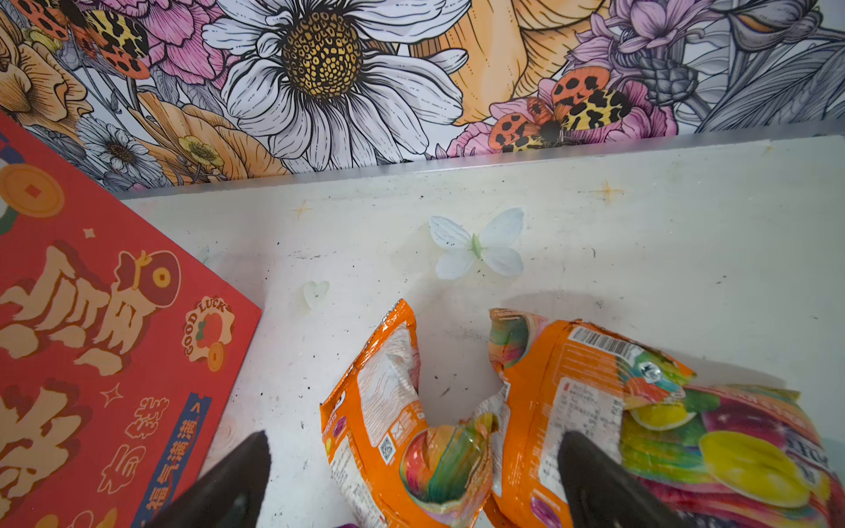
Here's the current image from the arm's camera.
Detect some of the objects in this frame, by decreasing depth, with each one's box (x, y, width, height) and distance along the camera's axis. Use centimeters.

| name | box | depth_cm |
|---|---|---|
| orange snack bag | [485, 309, 209, 219] | 17.6 |
| orange snack bag | [320, 301, 182, 227] | 16.9 |

